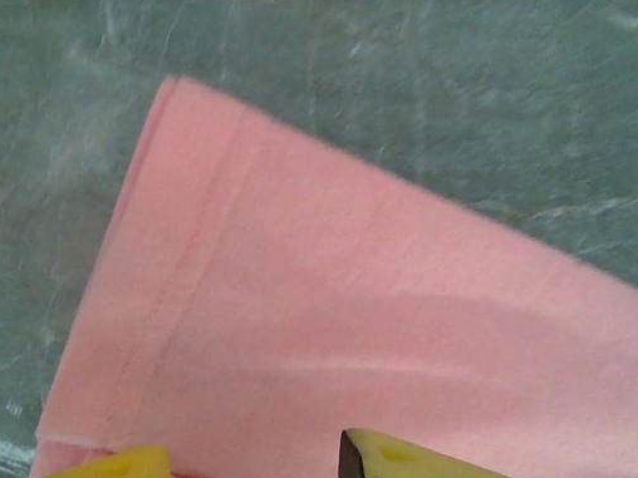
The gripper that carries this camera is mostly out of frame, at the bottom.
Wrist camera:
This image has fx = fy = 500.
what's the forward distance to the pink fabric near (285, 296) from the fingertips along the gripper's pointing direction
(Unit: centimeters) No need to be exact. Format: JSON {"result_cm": 4}
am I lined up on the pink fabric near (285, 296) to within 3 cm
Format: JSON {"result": true}
